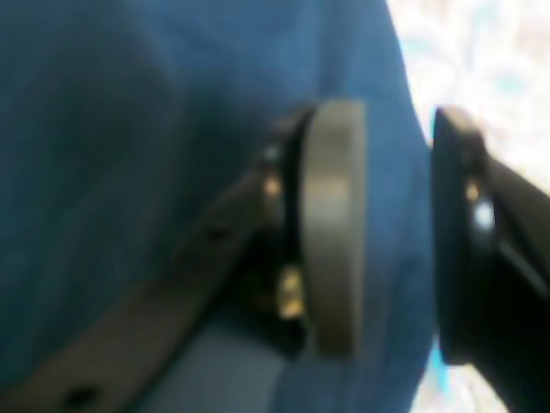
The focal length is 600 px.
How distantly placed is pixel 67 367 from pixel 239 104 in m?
0.17

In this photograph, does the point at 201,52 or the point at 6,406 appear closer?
the point at 6,406

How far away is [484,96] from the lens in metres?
0.23

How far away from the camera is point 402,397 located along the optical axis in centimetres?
22.1

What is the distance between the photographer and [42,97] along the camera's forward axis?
0.26m

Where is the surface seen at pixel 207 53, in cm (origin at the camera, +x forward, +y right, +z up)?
(23.9, -2.5, 5.9)

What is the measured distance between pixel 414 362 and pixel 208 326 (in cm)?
16.5

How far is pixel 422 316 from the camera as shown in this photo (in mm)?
223

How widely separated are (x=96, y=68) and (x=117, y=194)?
5.2 cm

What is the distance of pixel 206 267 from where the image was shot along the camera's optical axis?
83 mm

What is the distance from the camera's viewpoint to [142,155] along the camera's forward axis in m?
0.24

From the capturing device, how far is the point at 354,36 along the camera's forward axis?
0.792 feet

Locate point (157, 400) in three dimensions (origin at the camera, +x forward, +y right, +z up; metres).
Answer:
(0.064, -0.011, -0.019)

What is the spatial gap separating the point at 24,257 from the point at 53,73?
73 millimetres

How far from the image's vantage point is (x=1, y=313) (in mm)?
251

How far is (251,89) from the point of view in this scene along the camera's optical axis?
228mm

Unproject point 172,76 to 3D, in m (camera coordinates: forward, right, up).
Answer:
(0.241, -0.038, 0.050)

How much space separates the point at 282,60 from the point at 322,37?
0.80 inches

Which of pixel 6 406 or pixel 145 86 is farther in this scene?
pixel 145 86
